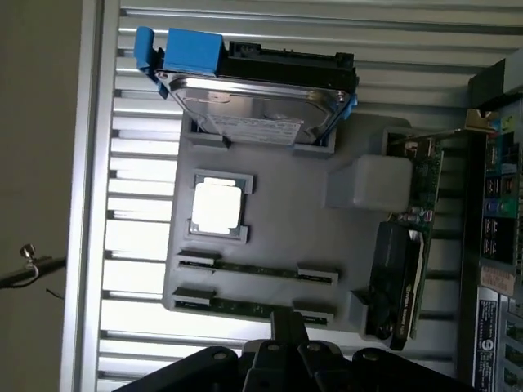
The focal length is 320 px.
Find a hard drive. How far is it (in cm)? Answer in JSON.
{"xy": [246, 93], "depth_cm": 16.5}
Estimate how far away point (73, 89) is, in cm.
119.7
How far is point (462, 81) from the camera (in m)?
0.31
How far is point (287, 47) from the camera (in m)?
0.32
